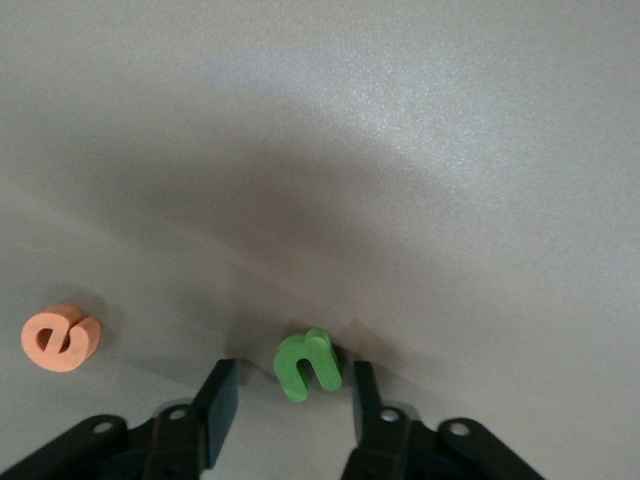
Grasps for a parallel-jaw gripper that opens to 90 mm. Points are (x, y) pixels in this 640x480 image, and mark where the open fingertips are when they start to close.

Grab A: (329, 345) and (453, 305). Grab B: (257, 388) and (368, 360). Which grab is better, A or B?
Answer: B

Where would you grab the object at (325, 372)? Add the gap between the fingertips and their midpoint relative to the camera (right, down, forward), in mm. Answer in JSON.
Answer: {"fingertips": [[252, 375], [363, 345]], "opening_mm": 47, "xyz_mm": [-6, 48, 154]}

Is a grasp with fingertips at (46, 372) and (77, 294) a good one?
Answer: Yes

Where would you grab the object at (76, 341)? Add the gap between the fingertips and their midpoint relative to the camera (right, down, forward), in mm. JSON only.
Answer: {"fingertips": [[23, 289], [104, 379]], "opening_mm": 48, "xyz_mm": [-103, 38, 154]}

